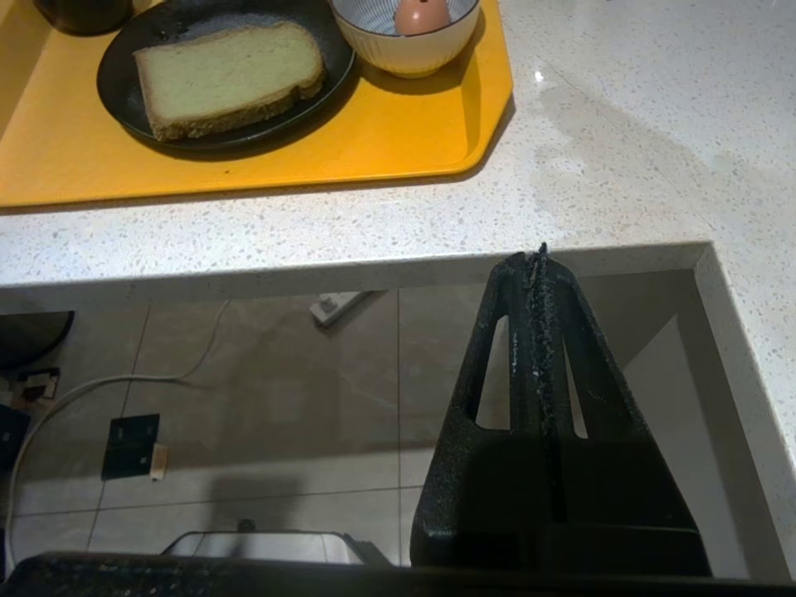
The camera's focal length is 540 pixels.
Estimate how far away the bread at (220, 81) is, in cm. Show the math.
Actual size ≈ 13.9 cm
Opposite edges: (144, 99), (321, 58)
Size in the image = √((321 − 144)² + (99 − 58)²) = 182 px
Depth = focal length × actual size ÷ size in the image = 540 × 13.9 ÷ 182 = 41.2 cm
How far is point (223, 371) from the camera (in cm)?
127.9
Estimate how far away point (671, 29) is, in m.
0.48
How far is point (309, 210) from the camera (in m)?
0.40
